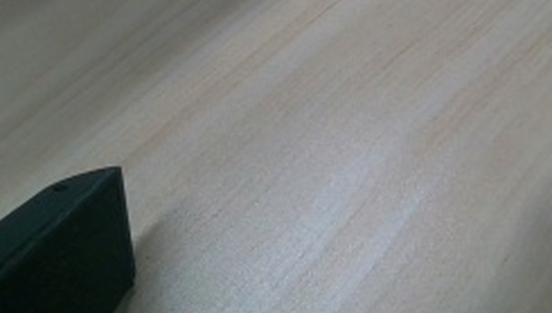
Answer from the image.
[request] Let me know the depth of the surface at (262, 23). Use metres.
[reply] 0.179 metres
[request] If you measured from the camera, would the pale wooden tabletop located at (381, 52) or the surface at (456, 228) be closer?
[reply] the surface at (456, 228)
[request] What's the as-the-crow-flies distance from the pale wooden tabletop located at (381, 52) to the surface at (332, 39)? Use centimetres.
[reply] 1.9 centimetres
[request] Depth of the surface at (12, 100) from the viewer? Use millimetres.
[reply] 165 millimetres
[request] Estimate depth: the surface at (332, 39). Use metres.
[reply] 0.176 metres
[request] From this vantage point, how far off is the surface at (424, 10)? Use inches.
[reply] 7.2 inches
